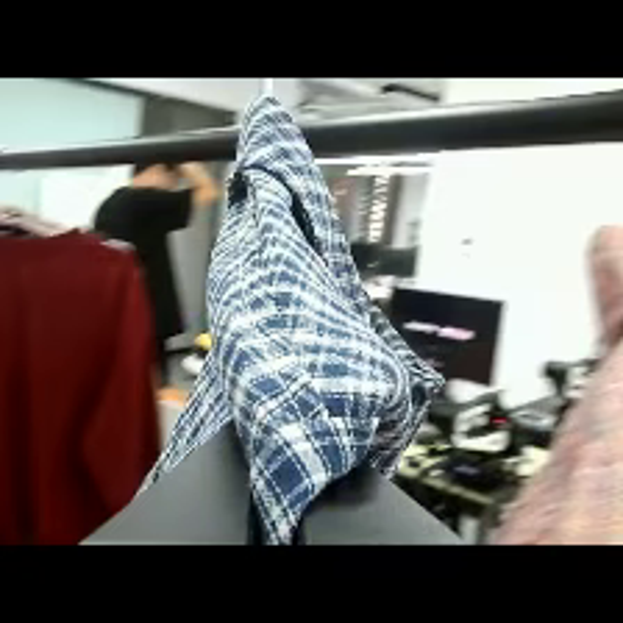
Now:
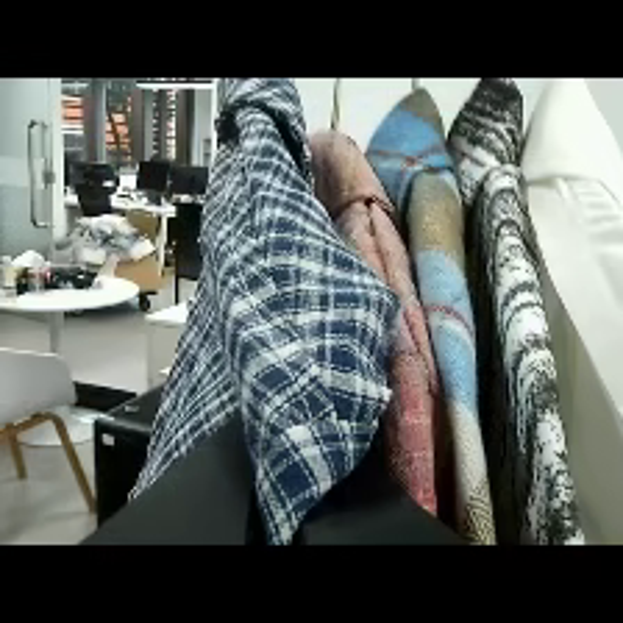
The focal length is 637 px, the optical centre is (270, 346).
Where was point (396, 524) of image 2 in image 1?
on the gripper
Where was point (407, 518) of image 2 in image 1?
on the gripper
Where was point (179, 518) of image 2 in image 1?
on the gripper
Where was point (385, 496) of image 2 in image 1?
on the gripper
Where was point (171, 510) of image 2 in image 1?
on the gripper
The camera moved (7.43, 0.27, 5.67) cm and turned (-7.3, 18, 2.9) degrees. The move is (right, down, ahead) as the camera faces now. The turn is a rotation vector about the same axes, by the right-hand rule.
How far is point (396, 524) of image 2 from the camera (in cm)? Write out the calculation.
Match in image 1: it moves with the camera, so can't triangulate
Depth by eye ≈ 9.6 cm
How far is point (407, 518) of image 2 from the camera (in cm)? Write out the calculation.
Match in image 1: it moves with the camera, so can't triangulate
Depth by eye ≈ 9.5 cm
